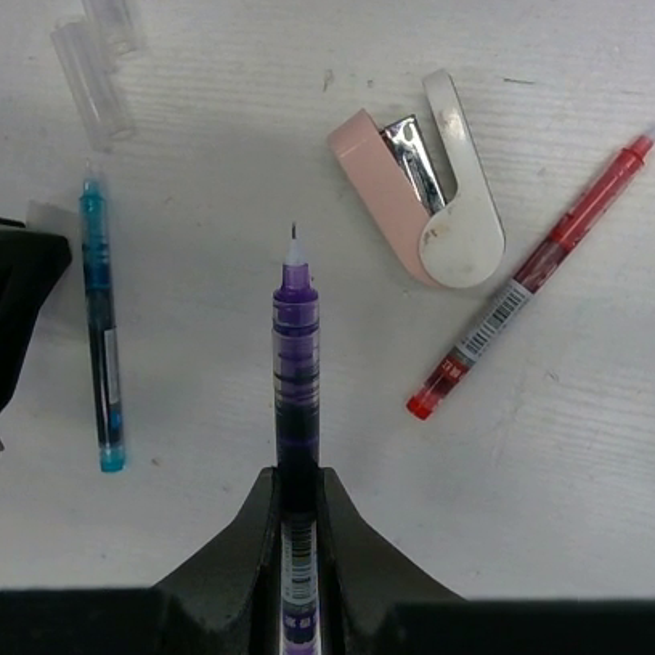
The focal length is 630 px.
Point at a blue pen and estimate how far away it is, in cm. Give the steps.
Pixel: (93, 204)
Endpoints: (88, 166), (113, 471)
Size in the image = √((113 − 88)² + (471 − 166)²) = 306 px
True size ≈ 12.1 cm
Distance = focal length × true size / size in the image = 630 × 12.1 / 306 = 24.9 cm
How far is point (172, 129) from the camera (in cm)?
23.0
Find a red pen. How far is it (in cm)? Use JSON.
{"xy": [572, 228], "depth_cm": 20.5}
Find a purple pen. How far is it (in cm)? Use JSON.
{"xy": [297, 325], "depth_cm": 12.1}
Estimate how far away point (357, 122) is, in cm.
19.8
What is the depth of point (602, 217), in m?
0.208
